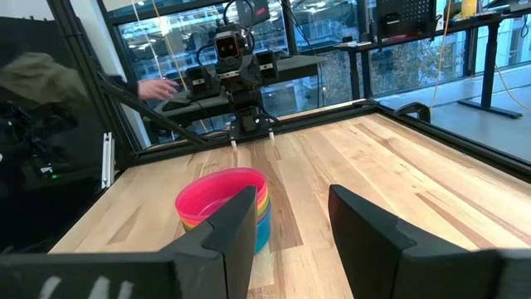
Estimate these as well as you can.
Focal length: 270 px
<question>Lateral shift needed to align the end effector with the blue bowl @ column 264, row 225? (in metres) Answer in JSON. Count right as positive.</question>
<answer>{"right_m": -0.019}</answer>
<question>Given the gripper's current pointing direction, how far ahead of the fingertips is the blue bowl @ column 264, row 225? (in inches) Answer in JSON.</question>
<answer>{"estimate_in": 7.3}</answer>
